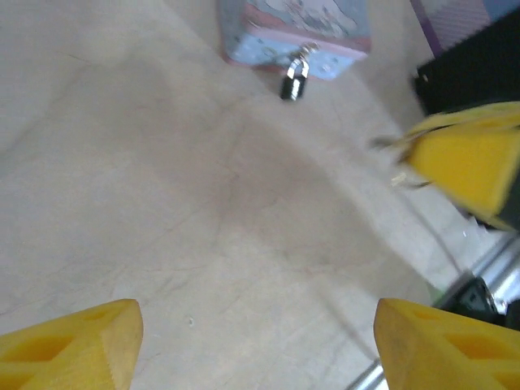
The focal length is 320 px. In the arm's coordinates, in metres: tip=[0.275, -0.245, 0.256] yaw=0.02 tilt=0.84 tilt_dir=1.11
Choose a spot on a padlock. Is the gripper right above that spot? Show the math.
Padlock: at (293, 85)
Spot straight below the gripper: (142, 294)
Gap right in the image ≈ 0.155 m
Gap up in the image ≈ 0.244 m
Image right, in the arm's axes = (cos(yaw), sin(yaw)) = (cos(0.02), sin(0.02)) = (1.000, 0.020)
Image up, in the arm's axes = (-sin(yaw), cos(yaw)) = (-0.020, 1.000)
Move = gap right × image right + gap up × image up = 0.155 × (1.000, 0.020) + 0.244 × (-0.020, 1.000) = (0.150, 0.247) m
New position = tip + move = (0.275, -0.245) + (0.150, 0.247) = (0.425, 0.002) m
Distance to move = √(0.150² + 0.247²) = 0.289 m
Lined up (within 0.02 m)? 0.289 ≥ 0.02, so no
